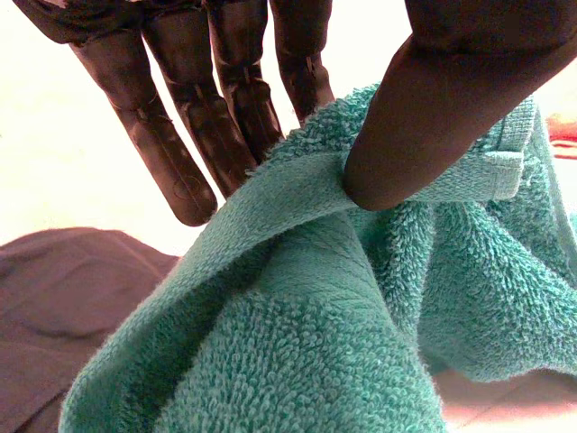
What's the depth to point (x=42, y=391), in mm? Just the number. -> 197
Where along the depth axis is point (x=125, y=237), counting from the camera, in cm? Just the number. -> 37.2
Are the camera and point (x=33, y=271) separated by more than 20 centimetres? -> Yep.
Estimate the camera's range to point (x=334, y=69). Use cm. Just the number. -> 70.0
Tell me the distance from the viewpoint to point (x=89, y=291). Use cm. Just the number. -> 28.3
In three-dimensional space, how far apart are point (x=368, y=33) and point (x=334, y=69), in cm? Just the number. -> 10.3
